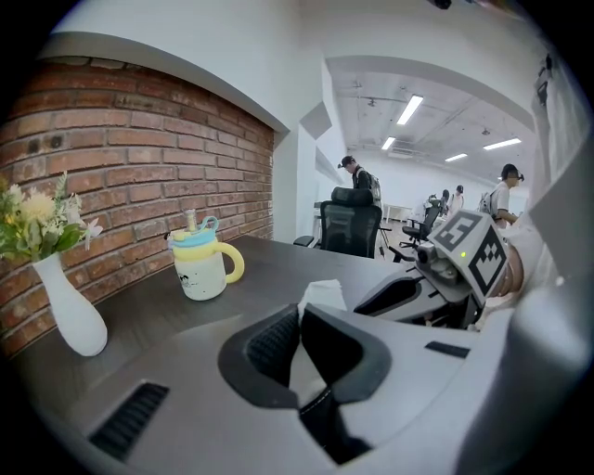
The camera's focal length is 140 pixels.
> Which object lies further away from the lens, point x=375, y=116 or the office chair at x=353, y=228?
point x=375, y=116
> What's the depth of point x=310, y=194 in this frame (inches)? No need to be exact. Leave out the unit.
49
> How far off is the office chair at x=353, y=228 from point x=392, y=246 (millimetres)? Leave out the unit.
404
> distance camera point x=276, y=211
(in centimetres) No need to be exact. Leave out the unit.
105
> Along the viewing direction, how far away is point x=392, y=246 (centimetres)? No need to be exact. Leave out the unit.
78
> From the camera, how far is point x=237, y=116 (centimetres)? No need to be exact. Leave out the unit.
55
